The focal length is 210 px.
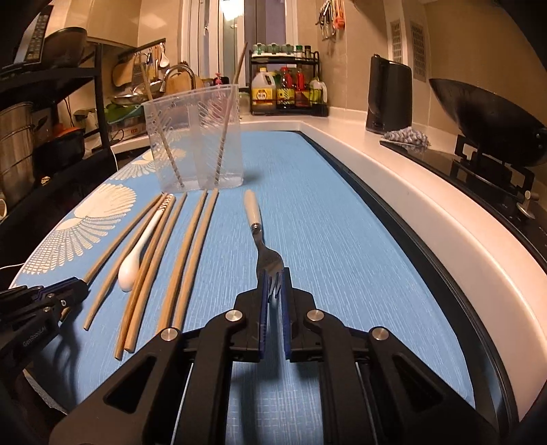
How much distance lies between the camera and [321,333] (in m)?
0.068

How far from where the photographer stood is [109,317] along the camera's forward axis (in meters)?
0.115

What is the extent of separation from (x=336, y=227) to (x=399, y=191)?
0.272ft

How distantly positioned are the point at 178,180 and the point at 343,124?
2.104ft

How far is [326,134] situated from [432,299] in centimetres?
40.6

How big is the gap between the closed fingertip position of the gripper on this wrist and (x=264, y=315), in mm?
47

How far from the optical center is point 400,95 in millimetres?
436

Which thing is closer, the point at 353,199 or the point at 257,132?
the point at 353,199

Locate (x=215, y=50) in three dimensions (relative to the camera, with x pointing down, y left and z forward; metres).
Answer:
(-1.154, 0.381, 0.999)

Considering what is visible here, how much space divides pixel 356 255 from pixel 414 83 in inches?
35.05

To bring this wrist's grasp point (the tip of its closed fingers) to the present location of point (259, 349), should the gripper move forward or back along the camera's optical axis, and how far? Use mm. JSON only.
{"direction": "back", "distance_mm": 65}

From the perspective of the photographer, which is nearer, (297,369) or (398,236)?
(297,369)

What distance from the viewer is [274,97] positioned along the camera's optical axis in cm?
98.0

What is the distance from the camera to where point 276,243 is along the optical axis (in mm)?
196

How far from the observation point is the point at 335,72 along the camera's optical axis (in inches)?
31.02

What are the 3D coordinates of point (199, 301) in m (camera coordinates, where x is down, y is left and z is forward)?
(0.056, 0.054, 0.140)

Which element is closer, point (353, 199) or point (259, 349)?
point (259, 349)

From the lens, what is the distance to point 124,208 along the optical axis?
0.884 ft

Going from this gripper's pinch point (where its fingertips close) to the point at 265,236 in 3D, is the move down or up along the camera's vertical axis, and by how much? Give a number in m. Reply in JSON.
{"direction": "up", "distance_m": 0.025}

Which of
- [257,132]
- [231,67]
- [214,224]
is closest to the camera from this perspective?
[214,224]

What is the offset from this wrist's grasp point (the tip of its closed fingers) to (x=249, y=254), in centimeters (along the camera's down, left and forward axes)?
(-1.0, 2.3, 5.5)

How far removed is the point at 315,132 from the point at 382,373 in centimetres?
56.4

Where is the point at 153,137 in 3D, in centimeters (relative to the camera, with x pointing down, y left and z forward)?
(-13.3, 18.4, 26.4)

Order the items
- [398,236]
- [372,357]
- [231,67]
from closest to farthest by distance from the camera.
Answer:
[372,357]
[398,236]
[231,67]

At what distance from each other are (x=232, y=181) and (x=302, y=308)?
0.257 m

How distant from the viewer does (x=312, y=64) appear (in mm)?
967

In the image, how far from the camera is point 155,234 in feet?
0.671
